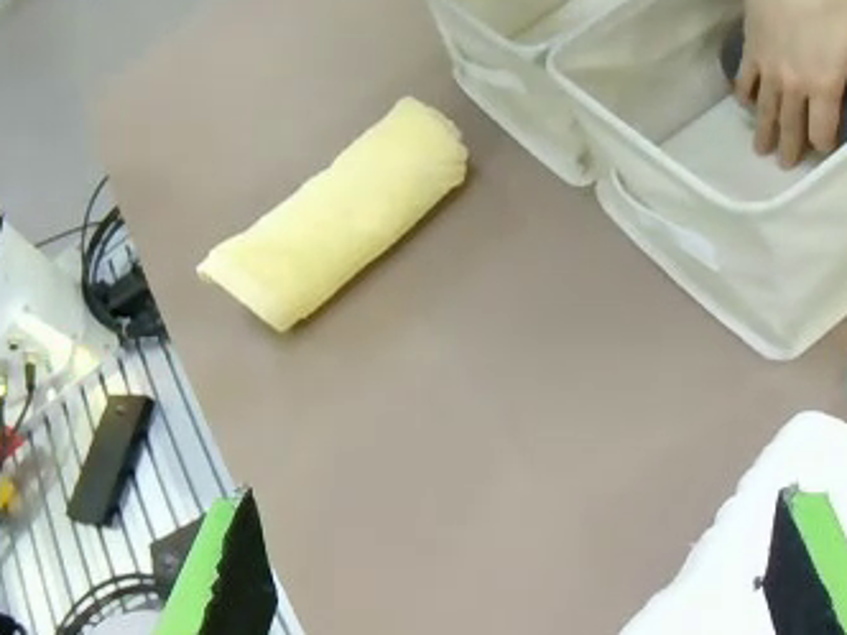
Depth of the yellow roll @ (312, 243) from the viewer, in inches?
About 27.7 inches.
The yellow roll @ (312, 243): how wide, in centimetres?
About 8.2 centimetres.
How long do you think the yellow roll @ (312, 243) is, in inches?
About 8.5 inches.
